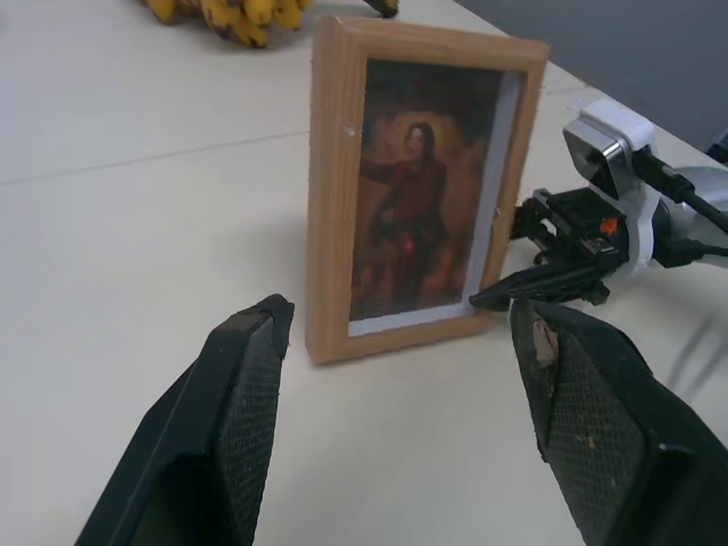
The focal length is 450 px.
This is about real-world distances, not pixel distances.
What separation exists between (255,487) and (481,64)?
0.193 metres

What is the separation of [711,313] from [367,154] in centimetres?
31.9

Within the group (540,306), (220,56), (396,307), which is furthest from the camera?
(220,56)

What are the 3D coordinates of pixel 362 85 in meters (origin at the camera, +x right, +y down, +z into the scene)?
(-0.001, -0.076, 0.181)

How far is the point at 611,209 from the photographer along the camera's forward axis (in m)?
0.260

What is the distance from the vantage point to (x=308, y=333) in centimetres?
23.7

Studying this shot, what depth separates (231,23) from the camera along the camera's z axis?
439 mm

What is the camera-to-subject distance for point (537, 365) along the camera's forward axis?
0.088m

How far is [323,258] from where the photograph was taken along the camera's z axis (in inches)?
8.28

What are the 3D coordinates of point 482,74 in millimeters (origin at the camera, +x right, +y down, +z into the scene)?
(54, -91, 203)

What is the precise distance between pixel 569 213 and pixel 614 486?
0.229 metres

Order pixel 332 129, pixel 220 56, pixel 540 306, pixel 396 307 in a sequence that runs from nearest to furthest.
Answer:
pixel 540 306 < pixel 332 129 < pixel 396 307 < pixel 220 56

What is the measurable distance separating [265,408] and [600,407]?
5.7cm

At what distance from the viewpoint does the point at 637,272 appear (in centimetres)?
26.0

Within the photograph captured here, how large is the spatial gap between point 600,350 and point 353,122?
14.4cm

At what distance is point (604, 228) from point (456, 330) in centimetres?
10.4

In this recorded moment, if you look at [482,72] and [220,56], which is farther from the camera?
[220,56]

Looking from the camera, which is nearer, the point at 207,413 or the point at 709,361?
the point at 207,413

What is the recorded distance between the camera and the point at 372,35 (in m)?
0.172

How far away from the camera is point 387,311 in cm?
24.4

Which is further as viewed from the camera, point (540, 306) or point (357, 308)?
point (357, 308)

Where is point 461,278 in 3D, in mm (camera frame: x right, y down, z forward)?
(55, 2, 255)

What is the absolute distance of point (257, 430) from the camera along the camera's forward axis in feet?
0.254
